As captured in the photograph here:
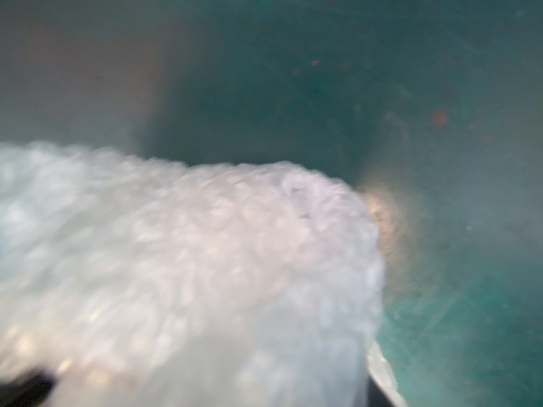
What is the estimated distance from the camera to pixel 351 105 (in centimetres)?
9.6

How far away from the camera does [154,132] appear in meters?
0.115

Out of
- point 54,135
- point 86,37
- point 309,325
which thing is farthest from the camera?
point 54,135

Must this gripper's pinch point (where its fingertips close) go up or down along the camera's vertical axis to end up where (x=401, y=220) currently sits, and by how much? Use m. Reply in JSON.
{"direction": "up", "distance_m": 0.040}

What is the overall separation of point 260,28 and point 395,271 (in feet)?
0.416

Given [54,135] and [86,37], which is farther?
[54,135]

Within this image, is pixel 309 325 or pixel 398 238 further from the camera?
pixel 398 238

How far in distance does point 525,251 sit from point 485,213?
0.027 meters

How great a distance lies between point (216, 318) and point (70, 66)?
13.2 cm

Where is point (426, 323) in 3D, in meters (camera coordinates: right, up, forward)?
(0.089, -0.064, 0.135)

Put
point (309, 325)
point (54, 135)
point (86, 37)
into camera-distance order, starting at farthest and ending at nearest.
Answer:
point (54, 135) → point (86, 37) → point (309, 325)

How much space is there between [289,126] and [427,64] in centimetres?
5.6

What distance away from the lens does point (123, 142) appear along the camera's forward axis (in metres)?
0.120

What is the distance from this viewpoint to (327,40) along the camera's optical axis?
88 millimetres

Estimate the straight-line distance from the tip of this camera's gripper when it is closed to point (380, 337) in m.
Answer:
0.090

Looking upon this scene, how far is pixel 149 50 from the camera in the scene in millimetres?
100

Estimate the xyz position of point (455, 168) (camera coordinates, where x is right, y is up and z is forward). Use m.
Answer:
(0.079, 0.014, 0.100)

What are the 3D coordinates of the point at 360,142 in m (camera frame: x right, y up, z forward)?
(0.039, 0.025, 0.101)

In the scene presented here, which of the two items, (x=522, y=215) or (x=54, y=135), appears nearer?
(x=522, y=215)

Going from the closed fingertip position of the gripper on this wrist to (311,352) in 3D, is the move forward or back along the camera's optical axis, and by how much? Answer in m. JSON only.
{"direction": "back", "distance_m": 0.027}

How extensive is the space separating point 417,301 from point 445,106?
0.096m

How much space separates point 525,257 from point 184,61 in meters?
0.178

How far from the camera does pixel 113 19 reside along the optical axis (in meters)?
0.097

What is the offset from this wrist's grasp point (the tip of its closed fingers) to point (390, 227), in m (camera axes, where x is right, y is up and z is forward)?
(0.061, 0.037, 0.019)

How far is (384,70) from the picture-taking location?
0.293 feet

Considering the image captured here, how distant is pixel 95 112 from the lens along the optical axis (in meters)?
0.116

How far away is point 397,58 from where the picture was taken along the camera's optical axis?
0.286 feet
